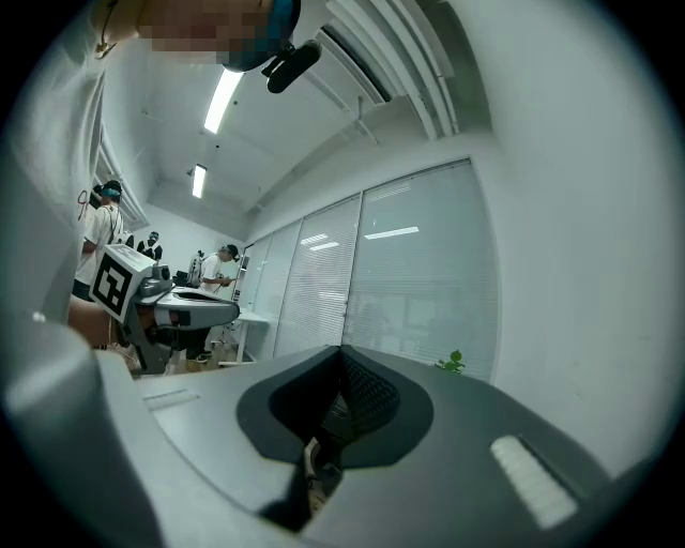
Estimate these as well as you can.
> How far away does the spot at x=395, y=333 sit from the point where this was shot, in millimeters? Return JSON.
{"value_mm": 1162}
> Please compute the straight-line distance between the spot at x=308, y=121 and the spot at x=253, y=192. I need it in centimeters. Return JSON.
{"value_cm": 250.5}
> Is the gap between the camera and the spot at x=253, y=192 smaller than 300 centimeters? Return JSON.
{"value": false}
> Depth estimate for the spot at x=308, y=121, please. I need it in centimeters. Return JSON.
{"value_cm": 189.4}
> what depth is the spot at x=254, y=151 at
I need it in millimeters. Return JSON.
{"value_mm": 2412}
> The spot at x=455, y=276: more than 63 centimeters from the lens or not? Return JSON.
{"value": true}
